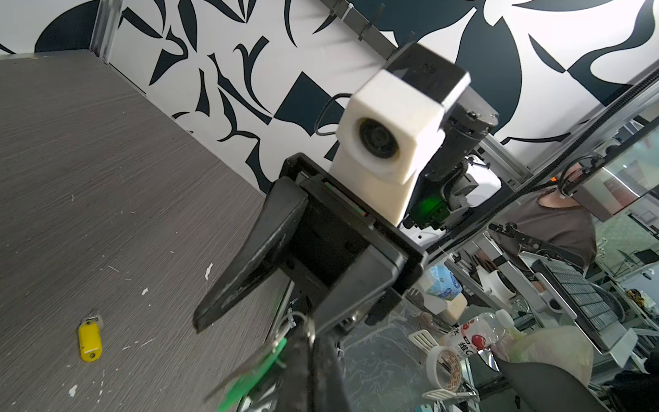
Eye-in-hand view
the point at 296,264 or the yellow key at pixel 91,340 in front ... the point at 296,264
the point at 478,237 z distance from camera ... 76.0 centimeters
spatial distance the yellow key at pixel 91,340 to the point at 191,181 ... 35.0 centimeters
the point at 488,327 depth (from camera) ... 77.4 centimeters
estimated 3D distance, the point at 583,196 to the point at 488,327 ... 36.5 centimeters
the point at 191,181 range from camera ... 64.4 centimeters
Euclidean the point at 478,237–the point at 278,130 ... 56.2 centimeters
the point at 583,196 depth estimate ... 57.5 centimeters
